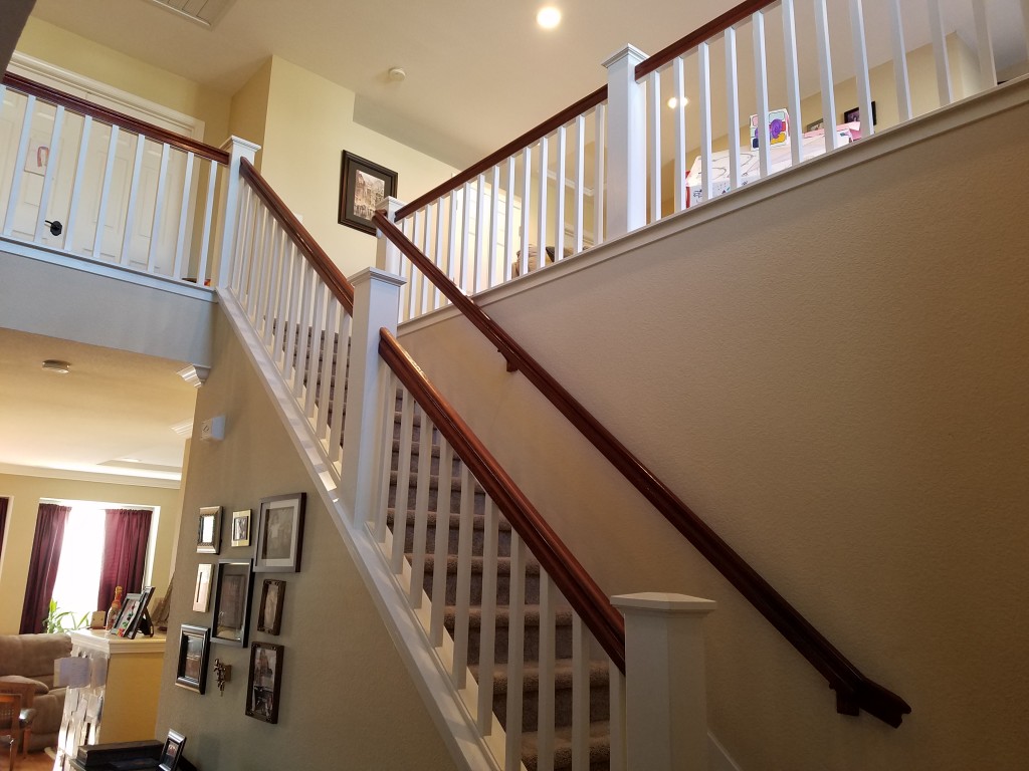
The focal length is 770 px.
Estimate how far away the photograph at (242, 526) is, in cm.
355.2
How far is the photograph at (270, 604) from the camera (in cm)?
317.5
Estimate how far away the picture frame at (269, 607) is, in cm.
317.5
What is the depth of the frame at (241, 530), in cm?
355.2
